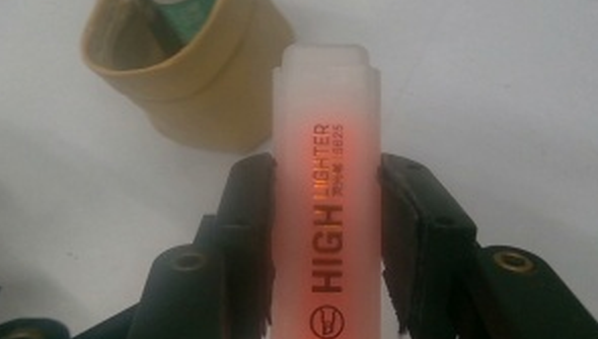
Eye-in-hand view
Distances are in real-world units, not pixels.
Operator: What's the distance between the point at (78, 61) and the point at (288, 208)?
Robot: Looks like 262 millimetres.
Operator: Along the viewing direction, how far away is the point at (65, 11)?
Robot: It's about 319 millimetres away.
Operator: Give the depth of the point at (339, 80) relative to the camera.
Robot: The depth is 96 millimetres.
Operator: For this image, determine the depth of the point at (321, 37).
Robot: Depth: 241 millimetres.
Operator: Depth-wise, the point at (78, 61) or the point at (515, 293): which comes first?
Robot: Closer: the point at (515, 293)
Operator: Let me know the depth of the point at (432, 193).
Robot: The point at (432, 193) sits about 83 millimetres away.
